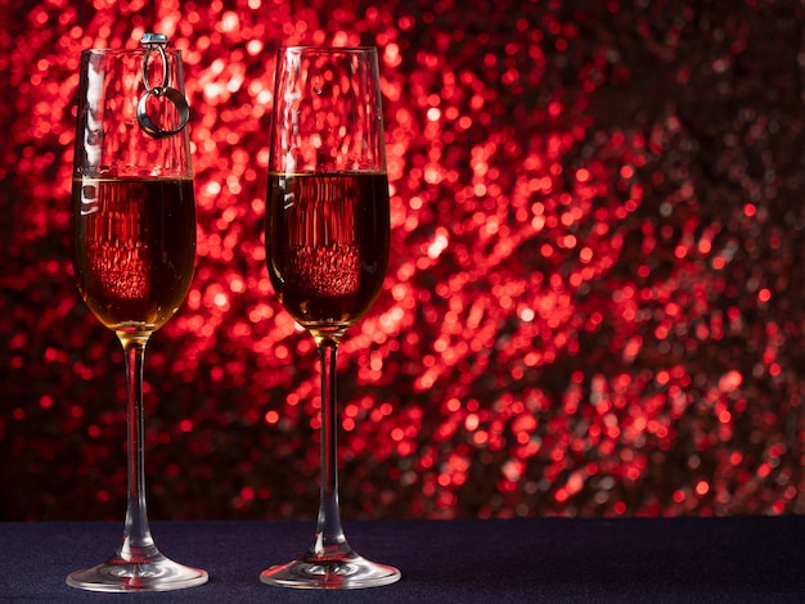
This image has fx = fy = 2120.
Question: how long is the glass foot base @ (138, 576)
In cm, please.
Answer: 5.7 cm

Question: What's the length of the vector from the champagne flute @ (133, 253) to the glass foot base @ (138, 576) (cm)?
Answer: 13.3 cm

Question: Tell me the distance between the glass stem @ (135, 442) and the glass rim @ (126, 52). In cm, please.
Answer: 16.5 cm

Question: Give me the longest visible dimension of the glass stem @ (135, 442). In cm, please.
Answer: 9.5 cm

